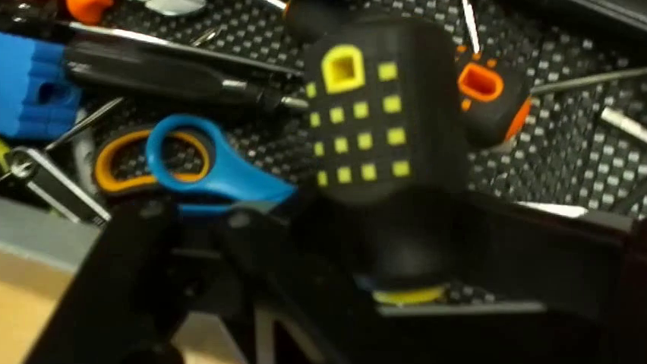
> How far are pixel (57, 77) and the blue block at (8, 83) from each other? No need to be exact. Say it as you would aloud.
two centimetres
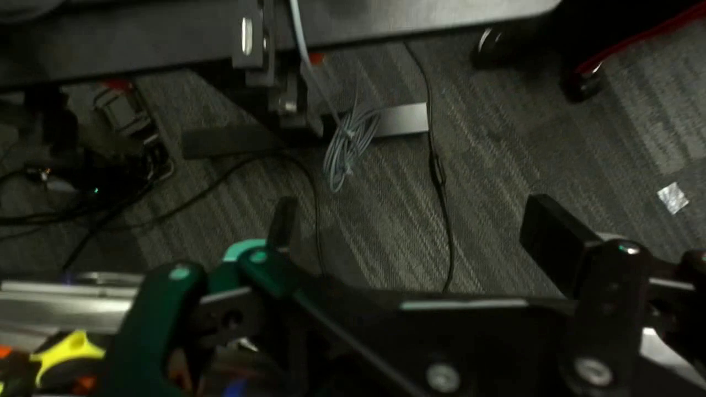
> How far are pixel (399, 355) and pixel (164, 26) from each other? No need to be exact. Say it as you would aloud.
thirty-two centimetres
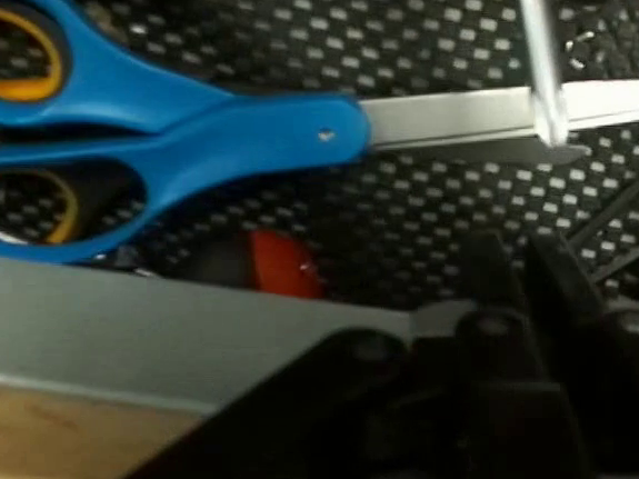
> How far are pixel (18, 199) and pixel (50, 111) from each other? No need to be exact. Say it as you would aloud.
five centimetres
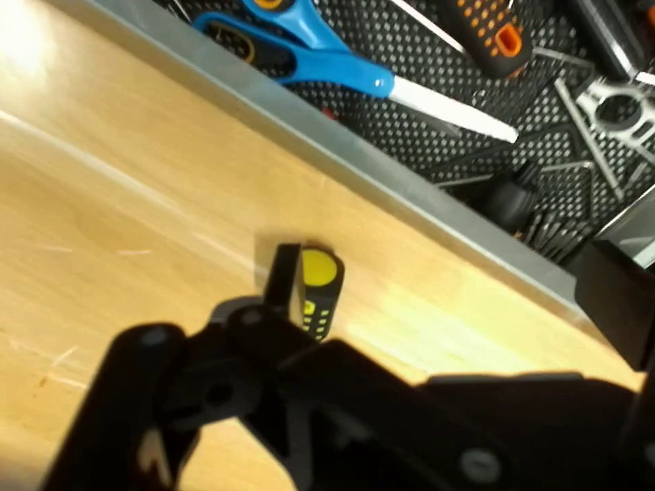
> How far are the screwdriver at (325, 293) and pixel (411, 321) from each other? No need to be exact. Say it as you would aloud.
five centimetres
